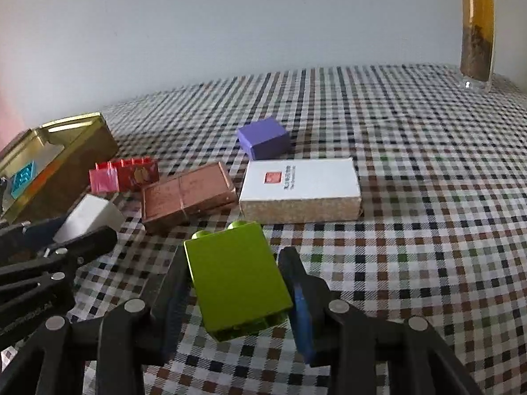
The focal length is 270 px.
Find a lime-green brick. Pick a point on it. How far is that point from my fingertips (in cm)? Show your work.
Where the fingertips would meet: at (235, 257), depth ≈ 12.9 cm
Lime-green brick: at (239, 277), depth ≈ 9.1 cm
Ahead = object depth − fingertip depth = 9.1 − 12.9 = -3.8 cm
Right of the fingertips ≈ 0.1 cm
Down from the fingertips ≈ -0.3 cm
Total distance = √(ahead² + right² + down²) = √((-3.8)² + 0.1² + (-0.3)²) = 3.8 cm
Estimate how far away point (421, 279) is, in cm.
12.0
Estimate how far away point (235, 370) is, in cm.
11.2
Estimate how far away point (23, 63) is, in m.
0.47
